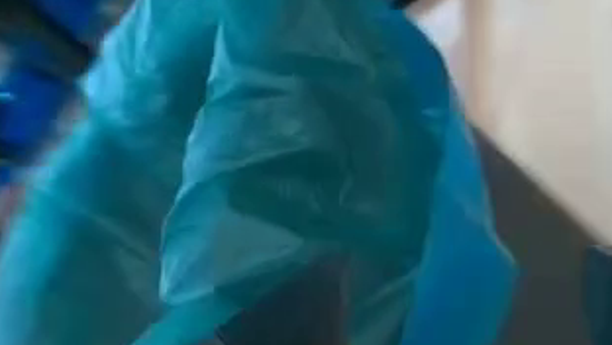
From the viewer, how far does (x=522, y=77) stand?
0.443 meters

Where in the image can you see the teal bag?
[246, 142]

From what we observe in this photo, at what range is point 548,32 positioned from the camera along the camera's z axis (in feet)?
1.439

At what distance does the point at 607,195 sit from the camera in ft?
1.105

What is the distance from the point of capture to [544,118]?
0.407m

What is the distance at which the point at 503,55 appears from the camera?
0.474m

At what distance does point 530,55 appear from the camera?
17.53 inches

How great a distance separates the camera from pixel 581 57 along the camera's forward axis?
1.304 feet
